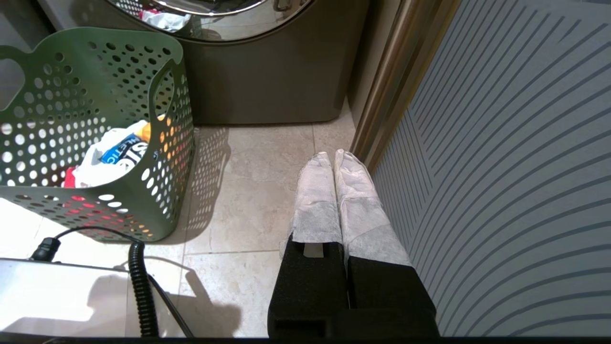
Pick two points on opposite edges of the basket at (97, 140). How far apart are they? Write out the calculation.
Real size ≈ 41.0 cm
Opposite edges: (97, 27), (97, 225)
Size in pixels = 225 − 27 = 198 px
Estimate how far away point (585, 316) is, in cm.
18.1
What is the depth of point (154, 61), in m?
0.70
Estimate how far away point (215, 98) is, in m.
0.82
